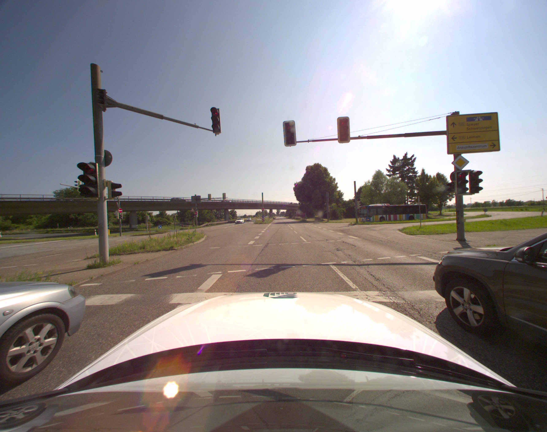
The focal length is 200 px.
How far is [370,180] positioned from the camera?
48319 mm

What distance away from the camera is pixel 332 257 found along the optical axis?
7375mm

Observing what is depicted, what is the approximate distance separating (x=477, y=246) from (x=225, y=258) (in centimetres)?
673

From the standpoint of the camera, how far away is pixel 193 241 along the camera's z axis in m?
12.1

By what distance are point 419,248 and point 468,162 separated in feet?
20.0

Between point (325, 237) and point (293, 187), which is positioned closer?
point (325, 237)

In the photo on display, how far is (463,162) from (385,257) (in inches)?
319

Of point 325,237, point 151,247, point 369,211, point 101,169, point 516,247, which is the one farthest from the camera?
point 369,211

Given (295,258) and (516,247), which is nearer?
(516,247)

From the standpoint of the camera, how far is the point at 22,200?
34563 mm

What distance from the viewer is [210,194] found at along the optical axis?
42197 millimetres

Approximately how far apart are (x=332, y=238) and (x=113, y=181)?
37.3 feet

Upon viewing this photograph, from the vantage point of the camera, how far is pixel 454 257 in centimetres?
284

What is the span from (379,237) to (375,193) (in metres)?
36.2

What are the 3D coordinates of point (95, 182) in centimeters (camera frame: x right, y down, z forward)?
(-586, -104, 661)

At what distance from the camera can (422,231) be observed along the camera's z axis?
14.9 m

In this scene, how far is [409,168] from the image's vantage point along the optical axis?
56.6 metres

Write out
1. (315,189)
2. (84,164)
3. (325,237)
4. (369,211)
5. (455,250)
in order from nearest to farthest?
1. (455,250)
2. (84,164)
3. (325,237)
4. (369,211)
5. (315,189)

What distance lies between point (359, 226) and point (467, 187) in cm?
1502

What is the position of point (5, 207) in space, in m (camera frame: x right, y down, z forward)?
(-46.46, -1.29, 35.02)

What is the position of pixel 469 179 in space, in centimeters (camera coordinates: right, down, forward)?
(971, -177, 1033)

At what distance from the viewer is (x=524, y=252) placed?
2.06m

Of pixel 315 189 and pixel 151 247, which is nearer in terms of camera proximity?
pixel 151 247
